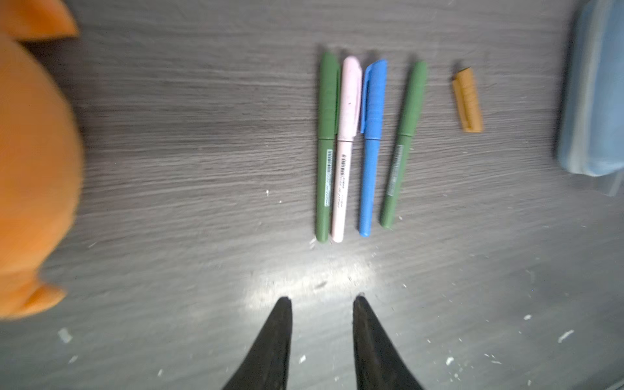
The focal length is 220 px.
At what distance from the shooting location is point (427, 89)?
0.200 m

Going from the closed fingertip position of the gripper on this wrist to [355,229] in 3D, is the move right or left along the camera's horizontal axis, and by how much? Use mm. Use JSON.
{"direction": "right", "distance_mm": 34}

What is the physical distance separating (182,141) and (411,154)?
19.0 cm

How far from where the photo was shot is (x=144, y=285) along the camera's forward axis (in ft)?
0.515

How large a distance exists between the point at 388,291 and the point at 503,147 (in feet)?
0.633

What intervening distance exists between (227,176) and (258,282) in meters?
0.086

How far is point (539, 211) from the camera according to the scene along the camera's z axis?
0.901 ft

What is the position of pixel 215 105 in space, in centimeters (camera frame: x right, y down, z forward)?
(-7.3, -5.3, 15.3)

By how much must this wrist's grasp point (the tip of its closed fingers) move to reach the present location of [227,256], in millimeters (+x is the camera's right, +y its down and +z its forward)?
(-72, 1, 77)

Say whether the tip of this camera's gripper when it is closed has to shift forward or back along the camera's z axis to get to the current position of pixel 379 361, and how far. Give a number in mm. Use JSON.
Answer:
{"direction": "back", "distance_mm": 31}

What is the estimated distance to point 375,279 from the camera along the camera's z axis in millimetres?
217

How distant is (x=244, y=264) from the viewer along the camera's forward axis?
0.577 ft

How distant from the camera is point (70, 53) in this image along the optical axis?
127 mm

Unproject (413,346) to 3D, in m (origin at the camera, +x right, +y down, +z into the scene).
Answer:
(0.106, 0.171, 0.247)

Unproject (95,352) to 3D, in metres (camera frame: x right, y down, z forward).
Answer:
(-0.159, 0.110, 0.155)

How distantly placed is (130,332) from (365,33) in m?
0.279

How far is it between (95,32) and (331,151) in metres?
0.162

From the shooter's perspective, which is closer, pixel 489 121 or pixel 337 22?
pixel 337 22

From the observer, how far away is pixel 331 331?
211mm

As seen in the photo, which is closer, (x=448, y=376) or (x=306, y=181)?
(x=306, y=181)

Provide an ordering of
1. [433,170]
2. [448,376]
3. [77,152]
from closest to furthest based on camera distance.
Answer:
[77,152] < [433,170] < [448,376]

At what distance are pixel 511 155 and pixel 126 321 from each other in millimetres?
387

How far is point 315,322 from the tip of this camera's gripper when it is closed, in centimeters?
13.0

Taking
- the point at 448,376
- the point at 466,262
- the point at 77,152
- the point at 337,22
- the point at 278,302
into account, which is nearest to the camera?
the point at 278,302

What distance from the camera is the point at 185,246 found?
16.1 cm

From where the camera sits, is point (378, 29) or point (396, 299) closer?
point (378, 29)

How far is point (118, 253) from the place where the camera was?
14.9cm
